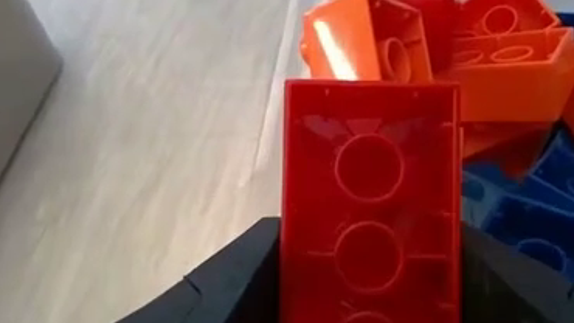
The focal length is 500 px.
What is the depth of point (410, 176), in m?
0.090
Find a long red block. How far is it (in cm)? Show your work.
Location: (371, 246)
Edges: (280, 255), (458, 255)
Apparent span = 458 - 280 = 178 px
True span: about 3.1 cm
Distance from the camera = focal length * true span / apparent span = 500 * 3.1 / 178 = 8.7 cm
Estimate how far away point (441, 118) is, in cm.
9.0
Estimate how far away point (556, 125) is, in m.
0.165
